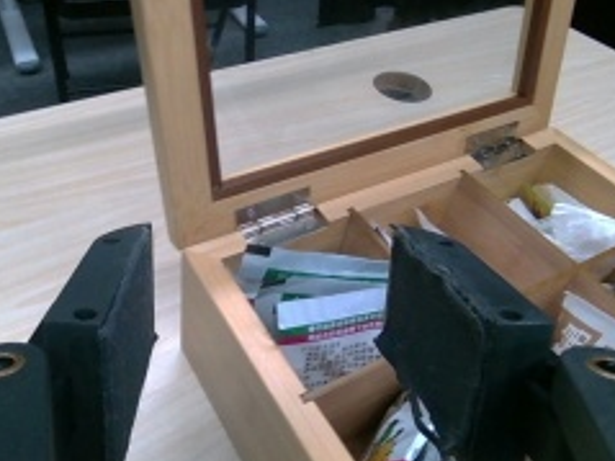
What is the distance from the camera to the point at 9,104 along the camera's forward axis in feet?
4.637

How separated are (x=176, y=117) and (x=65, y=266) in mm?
145

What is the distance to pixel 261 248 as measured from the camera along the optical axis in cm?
21.4

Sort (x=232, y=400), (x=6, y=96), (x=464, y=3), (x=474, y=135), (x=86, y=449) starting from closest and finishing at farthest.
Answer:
(x=86, y=449) → (x=232, y=400) → (x=464, y=3) → (x=474, y=135) → (x=6, y=96)

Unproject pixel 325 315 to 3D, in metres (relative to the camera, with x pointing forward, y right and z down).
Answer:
(0.205, 0.006, 0.031)

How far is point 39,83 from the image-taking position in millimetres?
1501

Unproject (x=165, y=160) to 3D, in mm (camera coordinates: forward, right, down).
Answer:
(211, -55, -27)

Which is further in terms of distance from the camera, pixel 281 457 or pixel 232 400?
pixel 232 400

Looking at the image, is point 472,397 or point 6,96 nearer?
point 472,397

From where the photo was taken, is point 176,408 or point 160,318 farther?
point 160,318

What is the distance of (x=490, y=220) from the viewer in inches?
11.21

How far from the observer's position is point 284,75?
23.7cm

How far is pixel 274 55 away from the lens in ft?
0.756

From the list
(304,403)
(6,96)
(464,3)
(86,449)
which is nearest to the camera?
(86,449)

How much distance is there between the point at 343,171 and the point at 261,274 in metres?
0.072

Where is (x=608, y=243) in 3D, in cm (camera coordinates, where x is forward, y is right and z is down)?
(28.1, 13.8, 0.6)

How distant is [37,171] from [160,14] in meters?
0.215

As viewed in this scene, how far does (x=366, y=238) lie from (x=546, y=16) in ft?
0.496

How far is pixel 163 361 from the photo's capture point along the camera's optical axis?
0.270 meters

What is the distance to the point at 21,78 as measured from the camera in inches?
59.17

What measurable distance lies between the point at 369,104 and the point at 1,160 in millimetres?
250

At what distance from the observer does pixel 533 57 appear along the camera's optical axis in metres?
0.311
